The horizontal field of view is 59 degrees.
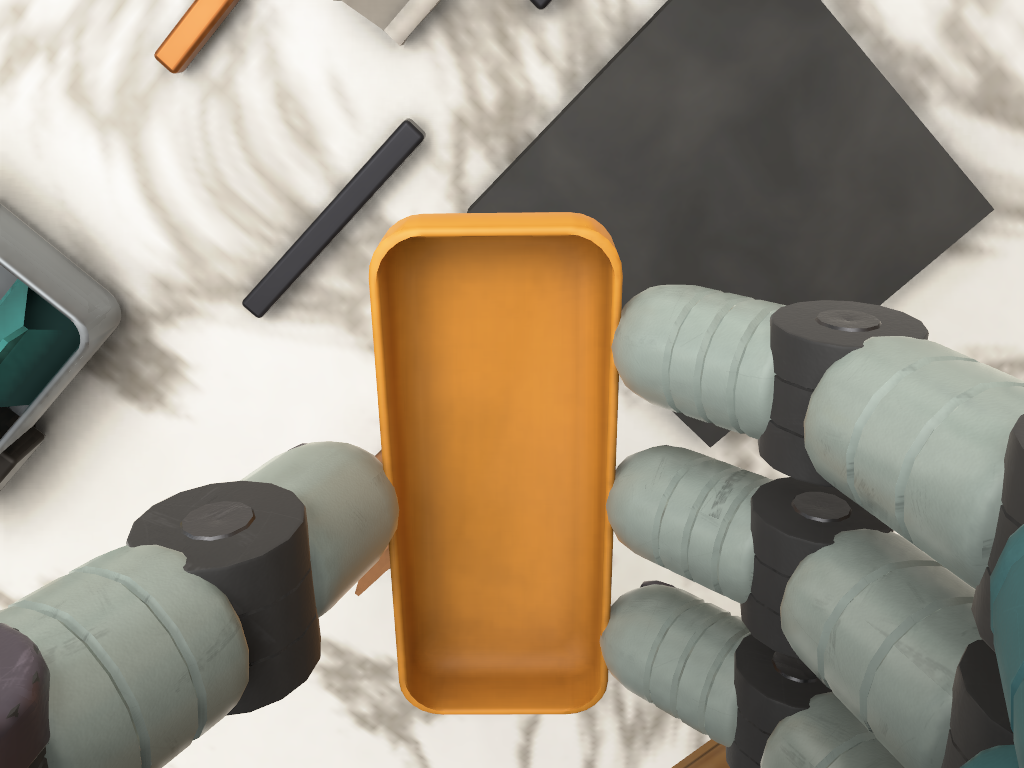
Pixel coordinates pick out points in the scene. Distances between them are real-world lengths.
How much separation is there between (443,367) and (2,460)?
0.833ft

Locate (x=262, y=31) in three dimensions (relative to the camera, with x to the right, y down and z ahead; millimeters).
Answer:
(-91, -129, 330)

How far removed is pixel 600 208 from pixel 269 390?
15.9cm

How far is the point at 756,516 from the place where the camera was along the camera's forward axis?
0.169 metres

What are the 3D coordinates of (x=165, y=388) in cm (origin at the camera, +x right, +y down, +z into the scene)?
(-14.8, 0.2, 38.6)

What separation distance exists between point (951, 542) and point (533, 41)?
260 millimetres

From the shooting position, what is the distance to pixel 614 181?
0.337 m

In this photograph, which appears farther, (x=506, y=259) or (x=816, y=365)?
(x=506, y=259)

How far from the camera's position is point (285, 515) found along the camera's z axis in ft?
0.542

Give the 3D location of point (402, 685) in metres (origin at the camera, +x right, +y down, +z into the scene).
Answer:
(-0.026, 0.072, 0.217)

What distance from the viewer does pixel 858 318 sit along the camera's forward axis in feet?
0.513

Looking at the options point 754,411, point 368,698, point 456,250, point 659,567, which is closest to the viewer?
point 754,411

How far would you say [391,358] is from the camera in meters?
0.195

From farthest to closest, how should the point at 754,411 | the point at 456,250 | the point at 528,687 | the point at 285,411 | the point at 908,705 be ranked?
1. the point at 285,411
2. the point at 528,687
3. the point at 456,250
4. the point at 754,411
5. the point at 908,705

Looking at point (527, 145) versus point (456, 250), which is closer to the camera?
point (456, 250)

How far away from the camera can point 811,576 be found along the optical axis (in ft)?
0.515

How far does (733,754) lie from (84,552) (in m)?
0.334

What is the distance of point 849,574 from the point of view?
15.2 cm

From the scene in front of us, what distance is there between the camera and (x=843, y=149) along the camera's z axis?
332 mm

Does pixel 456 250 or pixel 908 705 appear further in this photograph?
pixel 456 250

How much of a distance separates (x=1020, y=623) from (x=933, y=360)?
0.053m

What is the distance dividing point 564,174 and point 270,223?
11.8 cm

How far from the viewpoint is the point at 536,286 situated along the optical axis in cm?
19.5
